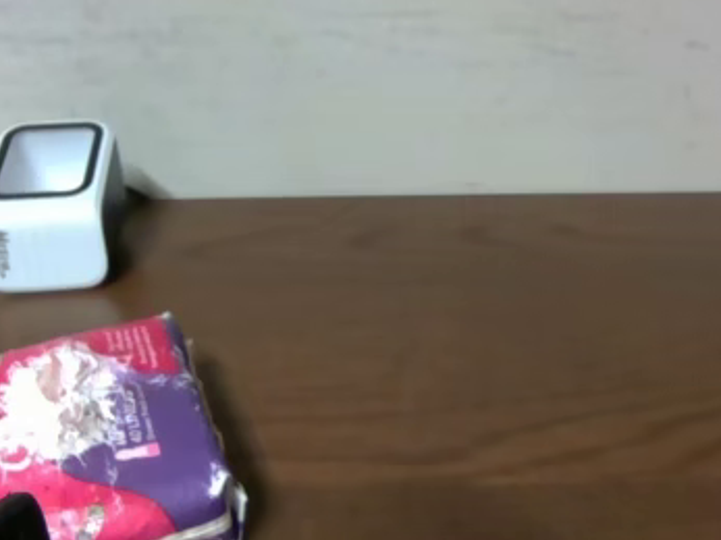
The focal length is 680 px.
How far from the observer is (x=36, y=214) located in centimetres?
45.3

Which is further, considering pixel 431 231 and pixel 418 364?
pixel 431 231

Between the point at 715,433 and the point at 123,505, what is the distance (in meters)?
0.284

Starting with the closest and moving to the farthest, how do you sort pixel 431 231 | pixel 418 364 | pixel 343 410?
1. pixel 343 410
2. pixel 418 364
3. pixel 431 231

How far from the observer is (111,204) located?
1.660 ft

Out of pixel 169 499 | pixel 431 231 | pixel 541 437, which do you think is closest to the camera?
pixel 169 499

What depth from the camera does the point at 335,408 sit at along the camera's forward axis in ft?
1.190

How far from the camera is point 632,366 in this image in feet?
1.268

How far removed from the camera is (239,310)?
45.2 centimetres

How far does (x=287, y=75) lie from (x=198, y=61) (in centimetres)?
7.4

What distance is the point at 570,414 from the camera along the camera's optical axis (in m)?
0.351

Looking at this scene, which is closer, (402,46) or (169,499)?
(169,499)

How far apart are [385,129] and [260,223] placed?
0.135 meters

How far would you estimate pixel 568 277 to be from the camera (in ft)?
1.575

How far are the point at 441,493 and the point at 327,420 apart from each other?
0.076 meters

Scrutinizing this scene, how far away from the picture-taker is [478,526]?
0.948ft

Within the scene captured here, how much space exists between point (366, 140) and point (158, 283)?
0.729ft

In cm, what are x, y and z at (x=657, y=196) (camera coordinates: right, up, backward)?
(26.8, 6.6, -60.5)

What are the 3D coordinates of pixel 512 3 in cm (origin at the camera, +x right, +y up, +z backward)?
(12.1, 21.2, -54.3)

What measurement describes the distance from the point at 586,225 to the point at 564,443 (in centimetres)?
26.5

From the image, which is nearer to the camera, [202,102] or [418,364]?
[418,364]

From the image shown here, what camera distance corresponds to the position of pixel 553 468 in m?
0.319

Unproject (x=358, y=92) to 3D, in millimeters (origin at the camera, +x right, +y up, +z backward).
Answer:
(-1, 149, -576)
